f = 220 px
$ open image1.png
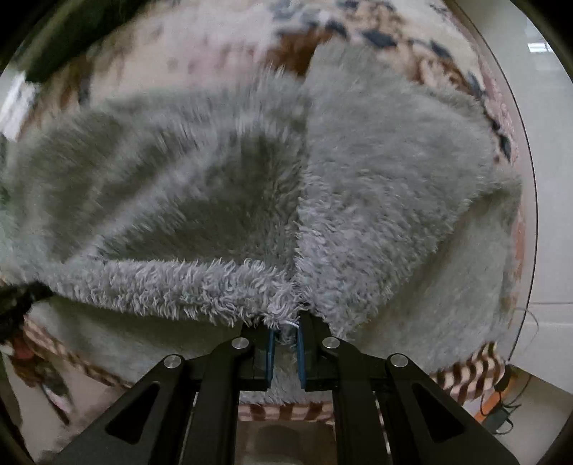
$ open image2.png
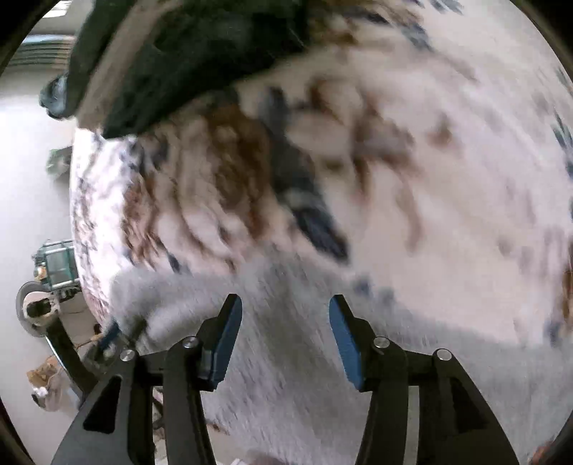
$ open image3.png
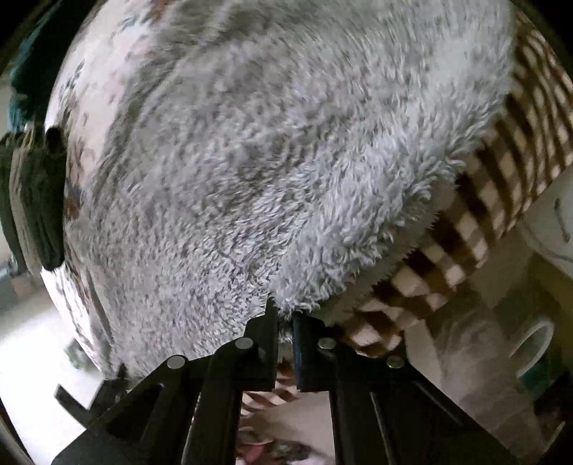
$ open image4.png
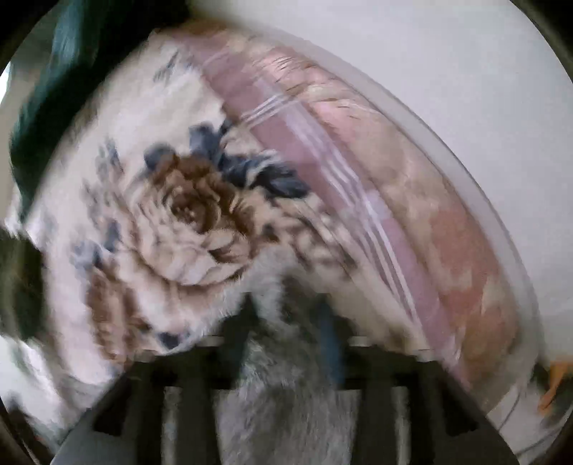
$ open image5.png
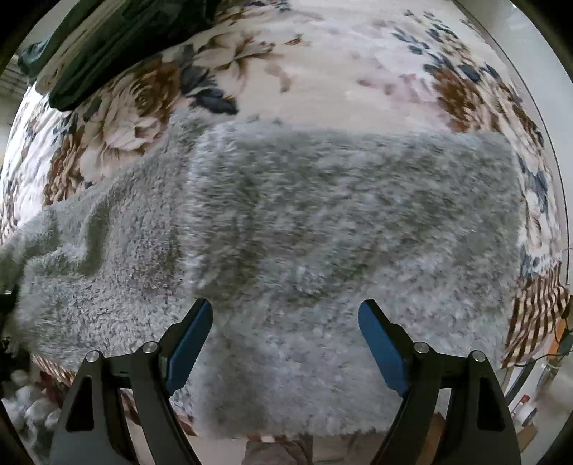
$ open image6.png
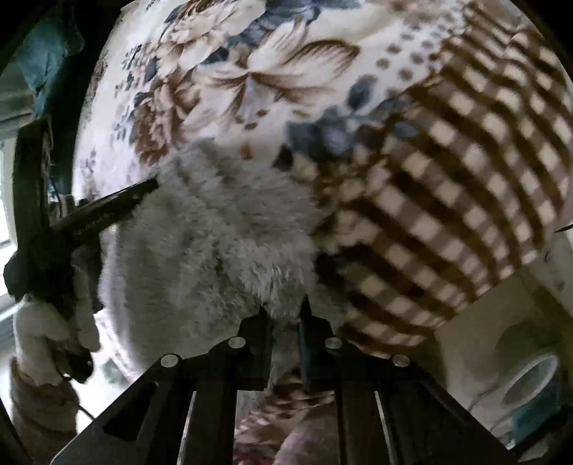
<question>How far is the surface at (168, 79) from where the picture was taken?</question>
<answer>157 mm</answer>
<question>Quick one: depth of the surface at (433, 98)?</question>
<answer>101 mm</answer>
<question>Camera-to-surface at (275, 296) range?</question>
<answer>102 mm</answer>
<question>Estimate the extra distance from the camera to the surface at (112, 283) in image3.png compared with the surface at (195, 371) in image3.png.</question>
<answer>116 mm</answer>
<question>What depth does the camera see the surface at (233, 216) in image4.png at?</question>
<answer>143 mm</answer>
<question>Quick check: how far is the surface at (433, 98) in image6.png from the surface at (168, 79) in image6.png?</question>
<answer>240 mm</answer>
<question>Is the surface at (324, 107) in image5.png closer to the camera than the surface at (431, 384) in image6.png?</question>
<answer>no</answer>
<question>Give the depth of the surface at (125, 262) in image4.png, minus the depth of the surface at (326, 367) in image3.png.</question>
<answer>97 mm</answer>
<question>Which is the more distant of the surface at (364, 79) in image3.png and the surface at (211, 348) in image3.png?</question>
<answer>the surface at (211, 348) in image3.png</answer>
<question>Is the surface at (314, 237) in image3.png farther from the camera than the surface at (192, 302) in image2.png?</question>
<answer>no</answer>
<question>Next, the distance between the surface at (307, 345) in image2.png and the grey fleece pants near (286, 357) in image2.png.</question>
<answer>26 mm</answer>
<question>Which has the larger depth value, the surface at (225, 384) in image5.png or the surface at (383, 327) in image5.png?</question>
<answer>the surface at (225, 384) in image5.png</answer>
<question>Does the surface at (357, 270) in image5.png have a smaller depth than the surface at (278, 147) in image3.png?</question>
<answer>no</answer>
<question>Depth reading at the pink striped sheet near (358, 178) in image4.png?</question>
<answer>133 mm</answer>
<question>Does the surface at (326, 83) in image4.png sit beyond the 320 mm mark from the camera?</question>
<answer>no</answer>
